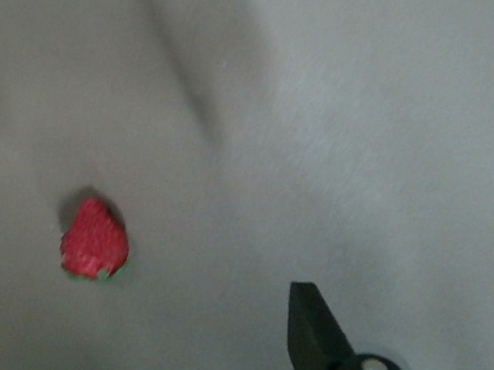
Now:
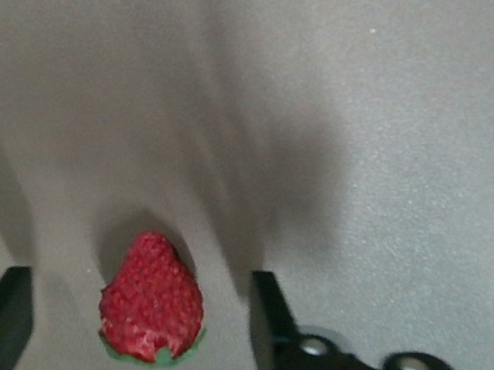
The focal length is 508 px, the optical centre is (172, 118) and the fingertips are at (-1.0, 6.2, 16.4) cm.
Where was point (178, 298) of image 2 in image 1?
[110, 238]
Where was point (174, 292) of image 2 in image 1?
[108, 235]
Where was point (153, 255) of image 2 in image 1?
[93, 213]
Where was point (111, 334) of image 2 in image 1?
[68, 263]
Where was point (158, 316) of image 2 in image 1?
[98, 250]
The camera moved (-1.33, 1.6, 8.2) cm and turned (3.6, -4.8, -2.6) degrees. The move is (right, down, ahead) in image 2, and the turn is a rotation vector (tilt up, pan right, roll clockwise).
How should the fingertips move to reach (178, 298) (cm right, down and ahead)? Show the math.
Same point in image 1: (110, 238)
Lens distortion: small
Without the rotation = (110, 238) rotated by (-3.6, 4.8, 2.6) degrees = (146, 269)
Parallax in x = 146 − 178 = -32 px
Pixels from centre = 146 − 172 = -26 px
Depth = (focal length × move right − pixels from centre × move ahead) / parallax = (508 × (-1.33) − (-26) × 8.2) / (-32) = (-675.64 − (-213.2)) / (-32) = -462.44 / (-32) = 14.5 cm
Right of the camera = (x − centre x) × depth / focal length = (178 − 172) × 14.5 / 508 = 0.2 cm
Down from the camera = (y − centre y) × depth / focal length = (298 − 118) × 14.5 / 508 = 5.1 cm
Offset = (right, down, depth) − fingertips = (0.2, 5.1, 14.5) − (-1.0, 6.2, 16.4) = (1.2, -1.1, -1.9) cm
Between the fingers? maybe
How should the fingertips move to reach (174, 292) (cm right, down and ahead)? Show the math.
Same point in image 1: (108, 235)
Lens distortion: small
Without the rotation = (108, 235) rotated by (-3.6, 4.8, 2.6) degrees = (144, 266)
Parallax in x = 144 − 174 = -30 px
Pixels from centre = 144 − 172 = -28 px
Depth = (focal length × move right − pixels from centre × move ahead) / parallax = (508 × (-1.33) − (-28) × 8.2) / (-30) = (-675.64 − (-229.6)) / (-30) = -446.04 / (-30) = 14.9 cm
Right of the camera = (x − centre x) × depth / focal length = (174 − 172) × 14.9 / 508 = 0.1 cm
Down from the camera = (y − centre y) × depth / focal length = (292 − 118) × 14.9 / 508 = 5.1 cm
Offset = (right, down, depth) − fingertips = (0.1, 5.1, 14.9) − (-1.0, 6.2, 16.4) = (1.1, -1.1, -1.5) cm
Between the fingers? maybe
